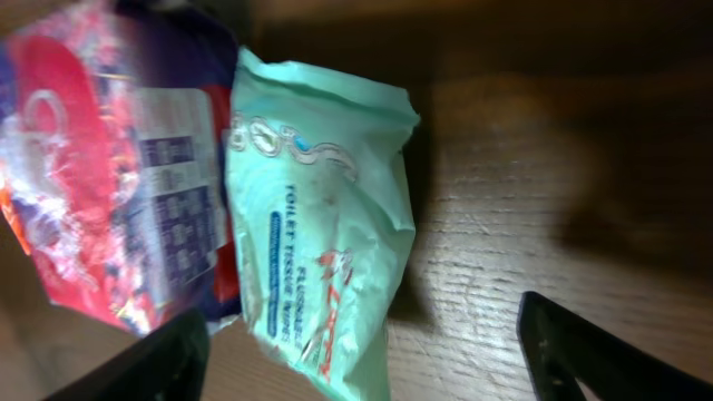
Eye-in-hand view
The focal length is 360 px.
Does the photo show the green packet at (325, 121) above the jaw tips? yes
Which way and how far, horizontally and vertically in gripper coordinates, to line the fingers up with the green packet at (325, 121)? left 0.8 centimeters, then up 4.7 centimeters
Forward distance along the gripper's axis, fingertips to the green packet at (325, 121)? roughly 3.5 centimeters
